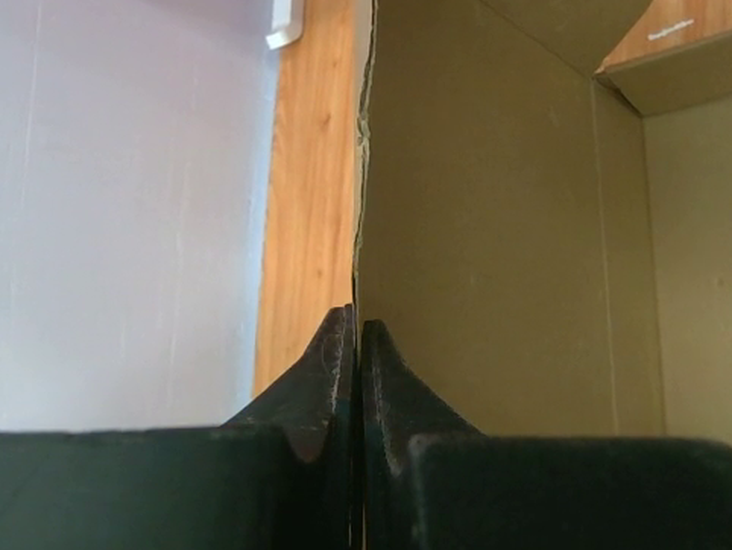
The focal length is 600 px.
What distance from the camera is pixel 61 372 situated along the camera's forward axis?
0.533m

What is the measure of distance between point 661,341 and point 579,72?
0.157 m

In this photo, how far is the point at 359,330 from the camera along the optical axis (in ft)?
0.427

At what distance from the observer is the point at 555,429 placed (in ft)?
0.790

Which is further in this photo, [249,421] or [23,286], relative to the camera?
[23,286]

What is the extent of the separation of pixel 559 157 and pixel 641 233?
9.8cm

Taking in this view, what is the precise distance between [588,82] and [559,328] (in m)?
0.133

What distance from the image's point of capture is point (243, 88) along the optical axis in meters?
0.636

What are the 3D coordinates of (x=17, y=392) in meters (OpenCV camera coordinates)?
(-0.301, 0.102, 0.510)

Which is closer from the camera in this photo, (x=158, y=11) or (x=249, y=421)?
(x=249, y=421)

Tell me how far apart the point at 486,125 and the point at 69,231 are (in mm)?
438

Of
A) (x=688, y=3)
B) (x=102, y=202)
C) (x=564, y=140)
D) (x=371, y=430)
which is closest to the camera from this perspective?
(x=371, y=430)

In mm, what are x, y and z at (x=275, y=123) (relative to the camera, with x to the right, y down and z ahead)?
(-99, -165, 642)

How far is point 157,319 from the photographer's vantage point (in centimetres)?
59.1

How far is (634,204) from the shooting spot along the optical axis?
0.324 meters

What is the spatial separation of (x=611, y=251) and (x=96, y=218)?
450 mm

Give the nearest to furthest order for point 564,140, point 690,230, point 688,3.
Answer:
point 564,140
point 690,230
point 688,3

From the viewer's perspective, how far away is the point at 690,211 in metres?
0.328

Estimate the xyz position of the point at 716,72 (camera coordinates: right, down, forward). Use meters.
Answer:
(0.180, -0.104, 0.299)

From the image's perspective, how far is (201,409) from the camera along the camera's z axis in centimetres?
63.1

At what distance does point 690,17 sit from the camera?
349 millimetres

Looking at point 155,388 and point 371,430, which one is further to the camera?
point 155,388

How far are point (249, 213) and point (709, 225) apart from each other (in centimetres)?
46.0
